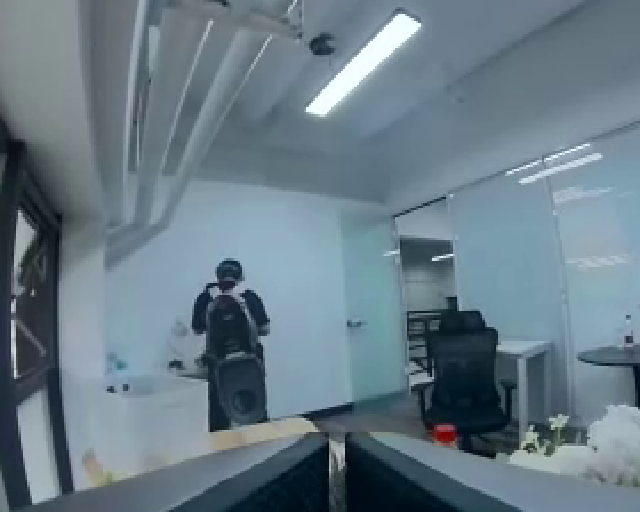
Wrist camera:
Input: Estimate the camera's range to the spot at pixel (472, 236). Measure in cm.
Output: 336.0cm
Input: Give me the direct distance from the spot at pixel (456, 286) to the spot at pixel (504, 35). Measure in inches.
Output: 97.0in
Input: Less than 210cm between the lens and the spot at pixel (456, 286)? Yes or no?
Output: no
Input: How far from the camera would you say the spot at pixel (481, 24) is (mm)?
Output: 2360mm
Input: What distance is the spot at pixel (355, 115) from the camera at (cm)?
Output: 368.0cm
